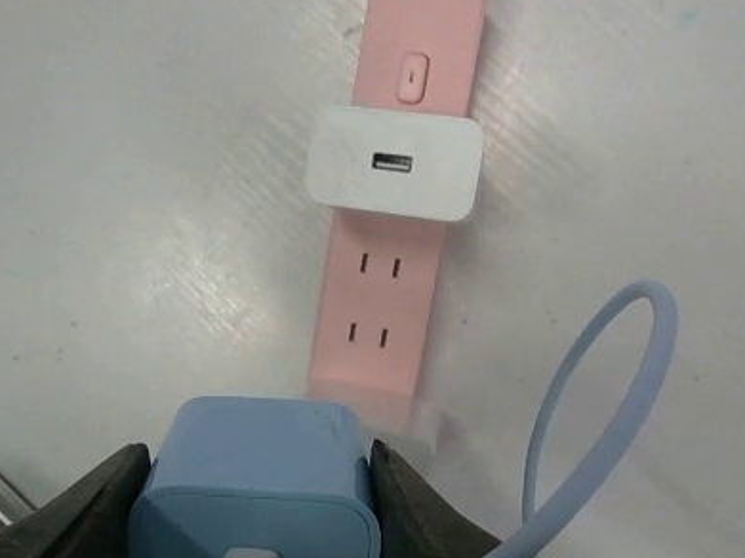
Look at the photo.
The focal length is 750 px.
If a depth map placed the small white charger block at column 376, row 160 at the distance where the light blue charger block at column 261, row 475 really is, would the mapped distance for the small white charger block at column 376, row 160 be too low or too high?
[1] too low
[2] too high
Answer:
1
Which has less clearance from the photo's bottom edge, the light blue charger block at column 261, row 475 or the pink socket strip at column 423, row 31?
[1] the light blue charger block
[2] the pink socket strip
Answer:
1
If the pink socket strip at column 423, row 31 gets picked up only if it is not farther from the camera than the light blue charger block at column 261, row 475, does the pink socket strip at column 423, row 31 get picked up?
[1] no
[2] yes
Answer:
1
If a tool must reach the light blue charger block at column 261, row 475 from the side not facing the small white charger block at column 376, row 160, is that left or right, from the camera's view?
[1] right
[2] left
Answer:
2
In a Ken Burns effect going from the light blue charger block at column 261, row 475 to the pink socket strip at column 423, row 31, does the view drift left or right?
[1] right
[2] left
Answer:
1
If the screen darkens row by row starting at the top, which of the small white charger block at column 376, row 160 or the light blue charger block at column 261, row 475 goes dark first?
[1] the small white charger block
[2] the light blue charger block
Answer:
1
